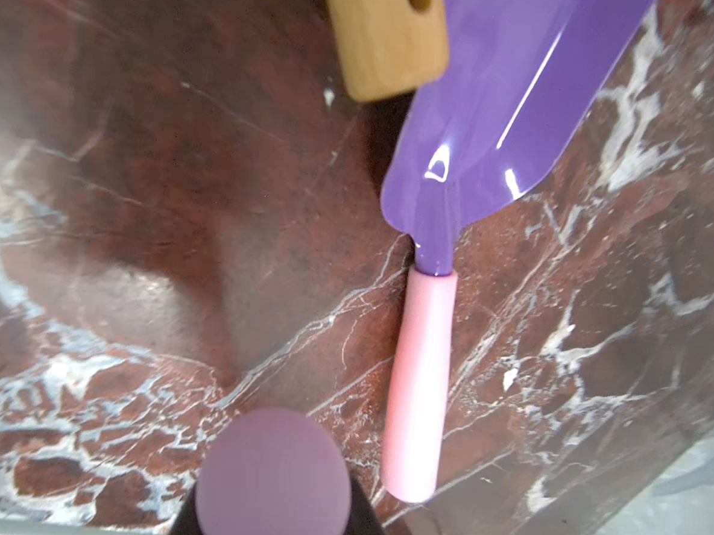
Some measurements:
(1) Depth estimate for point <535, 124>, please. Tell me briefly.
Solution: Point <535, 124> sits about 6 in away.
(2) I want to know how far point <583, 351> is from the camera. Tell me briefly.
Solution: Point <583, 351> sits about 11 in away.
(3) Determine the distance from point <107, 221> to point <583, 351>. Tell me briefly.
Solution: I'd say 11 in.
(4) Please tell me the depth of point <83, 138> as seen from the camera. Tell me briefly.
Solution: Roughly 4 in.
